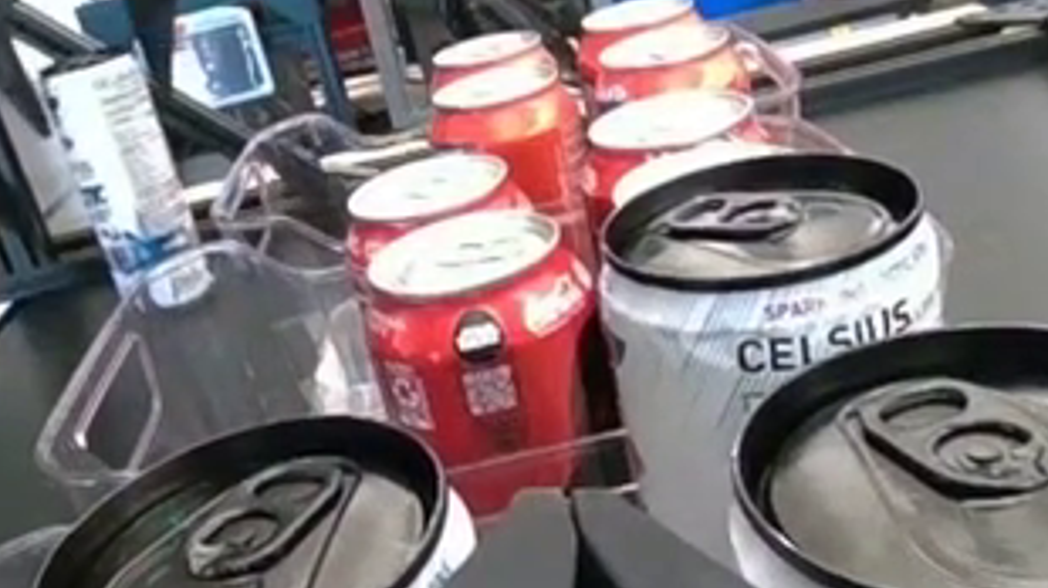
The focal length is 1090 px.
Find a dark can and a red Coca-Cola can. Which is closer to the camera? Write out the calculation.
Dark can: pixel (1019, 522), depth ≈ 11.0 cm
Red Coca-Cola can: pixel (447, 184), depth ≈ 35.4 cm
Comparison: 11.0 < 35.4
Closer: dark can
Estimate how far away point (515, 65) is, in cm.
46.2
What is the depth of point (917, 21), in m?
0.827
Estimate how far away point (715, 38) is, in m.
0.448
